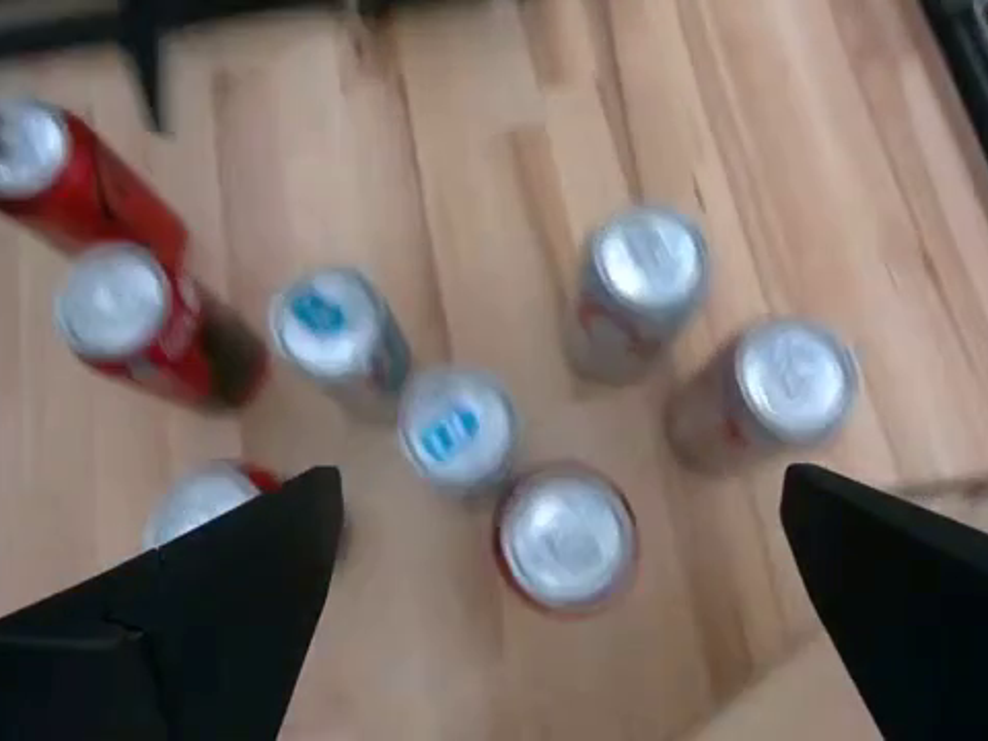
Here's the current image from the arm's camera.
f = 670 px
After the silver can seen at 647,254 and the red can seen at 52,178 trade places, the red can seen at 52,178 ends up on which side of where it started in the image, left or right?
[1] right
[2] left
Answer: 1
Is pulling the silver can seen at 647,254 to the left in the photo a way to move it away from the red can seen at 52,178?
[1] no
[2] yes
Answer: 1
